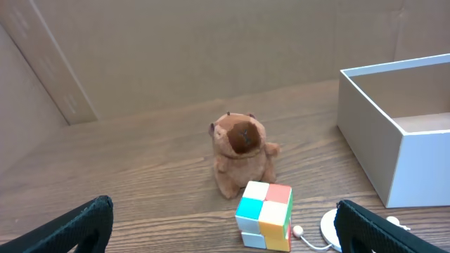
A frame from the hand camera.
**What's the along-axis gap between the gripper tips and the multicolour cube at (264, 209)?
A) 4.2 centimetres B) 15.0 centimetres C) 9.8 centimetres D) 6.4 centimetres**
C

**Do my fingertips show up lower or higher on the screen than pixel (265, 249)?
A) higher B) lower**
A

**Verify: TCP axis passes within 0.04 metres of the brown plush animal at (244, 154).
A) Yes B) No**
B

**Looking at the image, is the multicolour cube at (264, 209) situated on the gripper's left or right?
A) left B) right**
B

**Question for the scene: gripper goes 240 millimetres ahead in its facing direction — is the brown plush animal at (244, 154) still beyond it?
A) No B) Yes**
A

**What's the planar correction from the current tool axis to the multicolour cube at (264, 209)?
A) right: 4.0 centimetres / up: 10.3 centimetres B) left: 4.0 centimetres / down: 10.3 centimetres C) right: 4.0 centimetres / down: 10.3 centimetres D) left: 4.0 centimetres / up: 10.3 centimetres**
C

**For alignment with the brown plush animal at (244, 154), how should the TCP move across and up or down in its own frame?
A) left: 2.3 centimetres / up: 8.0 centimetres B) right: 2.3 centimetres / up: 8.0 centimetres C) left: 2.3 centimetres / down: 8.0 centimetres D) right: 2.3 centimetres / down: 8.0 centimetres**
D

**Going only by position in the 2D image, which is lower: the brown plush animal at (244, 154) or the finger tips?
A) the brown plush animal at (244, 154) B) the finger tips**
B

